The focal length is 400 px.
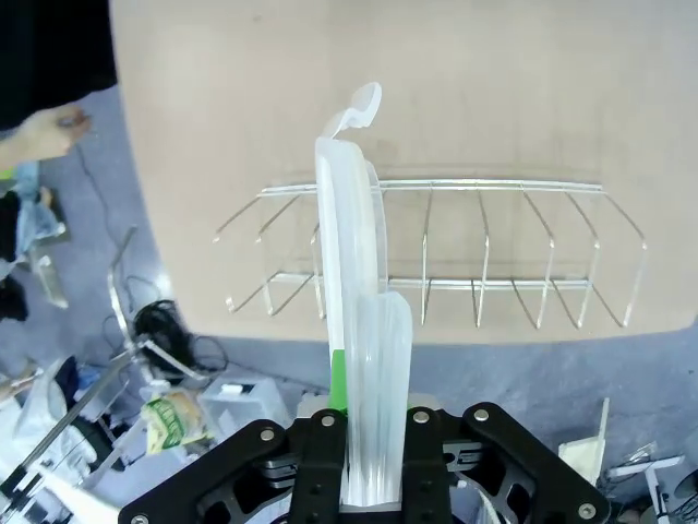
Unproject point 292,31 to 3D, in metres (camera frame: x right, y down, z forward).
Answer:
(-0.046, -0.189, 0.284)

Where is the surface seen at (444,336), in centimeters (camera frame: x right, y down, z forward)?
(9.3, 7.2, 37.5)

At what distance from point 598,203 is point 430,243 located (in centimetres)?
15.4

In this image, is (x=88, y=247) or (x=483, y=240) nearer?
(x=483, y=240)

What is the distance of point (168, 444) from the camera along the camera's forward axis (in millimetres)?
1583

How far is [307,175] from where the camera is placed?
1.105 feet

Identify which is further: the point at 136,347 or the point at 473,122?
the point at 136,347

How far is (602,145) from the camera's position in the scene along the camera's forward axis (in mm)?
267

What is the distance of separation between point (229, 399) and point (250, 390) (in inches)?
4.30

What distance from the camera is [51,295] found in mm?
1939

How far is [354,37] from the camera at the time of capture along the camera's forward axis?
278mm

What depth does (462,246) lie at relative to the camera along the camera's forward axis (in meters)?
0.33

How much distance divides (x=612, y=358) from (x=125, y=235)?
2.05 m

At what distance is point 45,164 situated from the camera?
1532 mm

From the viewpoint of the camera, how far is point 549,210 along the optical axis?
30.1 centimetres

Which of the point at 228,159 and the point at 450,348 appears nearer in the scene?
the point at 228,159

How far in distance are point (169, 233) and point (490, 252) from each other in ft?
1.07
